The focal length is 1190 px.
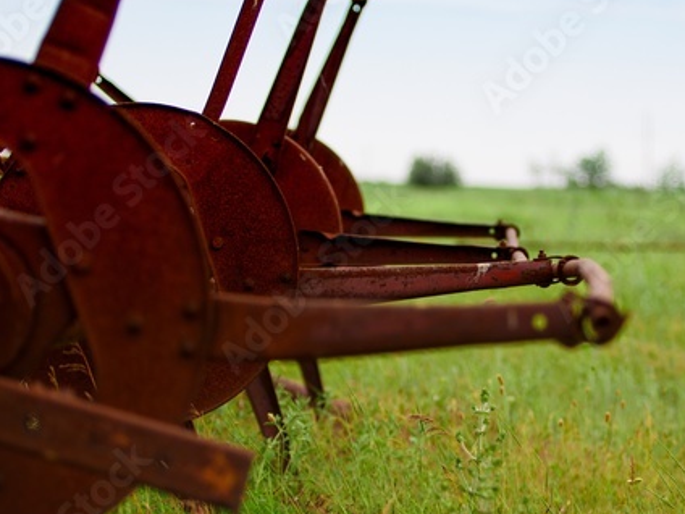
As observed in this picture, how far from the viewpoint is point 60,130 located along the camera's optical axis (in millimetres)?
2651

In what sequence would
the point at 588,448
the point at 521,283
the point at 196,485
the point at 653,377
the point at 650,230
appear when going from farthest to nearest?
the point at 650,230
the point at 653,377
the point at 588,448
the point at 521,283
the point at 196,485

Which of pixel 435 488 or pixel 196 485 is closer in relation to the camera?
pixel 196 485

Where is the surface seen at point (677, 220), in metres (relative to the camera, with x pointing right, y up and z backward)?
(7.17, 0.78, -24.99)

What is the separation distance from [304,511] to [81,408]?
8.64ft

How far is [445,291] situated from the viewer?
4.11 meters

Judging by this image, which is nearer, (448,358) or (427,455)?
(427,455)

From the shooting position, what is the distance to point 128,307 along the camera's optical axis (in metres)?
2.66

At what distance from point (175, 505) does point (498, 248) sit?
1.71 m

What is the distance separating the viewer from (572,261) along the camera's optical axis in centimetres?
364

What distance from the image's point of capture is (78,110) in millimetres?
2648

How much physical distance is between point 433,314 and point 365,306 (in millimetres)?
154

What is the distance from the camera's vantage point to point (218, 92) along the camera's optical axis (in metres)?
4.78

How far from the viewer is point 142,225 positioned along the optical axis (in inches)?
103

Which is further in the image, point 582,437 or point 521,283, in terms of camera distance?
point 582,437

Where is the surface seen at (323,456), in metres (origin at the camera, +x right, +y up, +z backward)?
(-0.08, -0.96, -5.76)

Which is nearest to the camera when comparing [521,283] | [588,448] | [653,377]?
[521,283]

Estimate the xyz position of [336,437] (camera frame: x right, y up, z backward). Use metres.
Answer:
(-0.02, -0.93, -6.19)

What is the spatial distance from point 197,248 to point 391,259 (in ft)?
7.63

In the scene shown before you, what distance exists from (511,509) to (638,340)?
18.4ft

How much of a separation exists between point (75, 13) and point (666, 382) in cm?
626

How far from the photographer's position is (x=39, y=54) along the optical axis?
2735 millimetres

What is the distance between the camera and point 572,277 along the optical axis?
3.87 m
